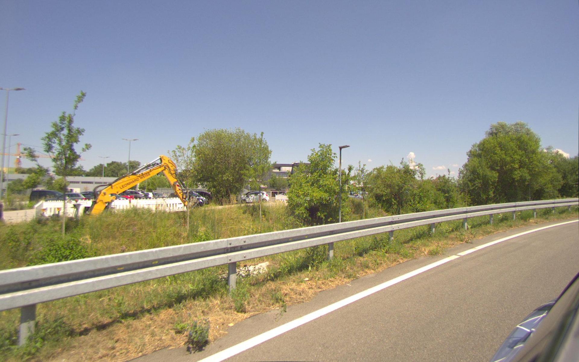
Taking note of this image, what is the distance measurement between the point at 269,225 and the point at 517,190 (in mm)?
36836

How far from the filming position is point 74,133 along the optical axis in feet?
33.5

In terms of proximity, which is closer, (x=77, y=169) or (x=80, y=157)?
(x=77, y=169)

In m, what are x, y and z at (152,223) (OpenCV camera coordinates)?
(-5.35, 1.77, 12.00)

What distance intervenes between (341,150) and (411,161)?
383 inches

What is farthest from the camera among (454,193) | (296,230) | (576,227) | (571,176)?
(571,176)

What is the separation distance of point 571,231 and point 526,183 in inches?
1605

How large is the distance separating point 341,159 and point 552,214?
9.26 metres

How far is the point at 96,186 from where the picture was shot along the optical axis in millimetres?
15005

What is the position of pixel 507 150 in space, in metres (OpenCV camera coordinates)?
(25.12, -2.99, 33.90)

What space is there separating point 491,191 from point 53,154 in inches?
1538

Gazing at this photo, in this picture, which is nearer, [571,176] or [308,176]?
[308,176]

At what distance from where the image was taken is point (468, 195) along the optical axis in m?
33.0

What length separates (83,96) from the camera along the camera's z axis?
10.4 metres

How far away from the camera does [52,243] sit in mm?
9050

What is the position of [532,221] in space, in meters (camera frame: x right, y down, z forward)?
(9.06, 1.56, 11.00)

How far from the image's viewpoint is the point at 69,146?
1016 centimetres

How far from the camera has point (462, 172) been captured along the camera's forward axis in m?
37.4

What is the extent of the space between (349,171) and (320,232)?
361cm

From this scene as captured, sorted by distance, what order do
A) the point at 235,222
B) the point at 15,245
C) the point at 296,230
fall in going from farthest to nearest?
the point at 296,230, the point at 235,222, the point at 15,245

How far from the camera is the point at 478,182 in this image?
32871 mm

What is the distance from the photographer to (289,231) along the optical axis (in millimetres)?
15536
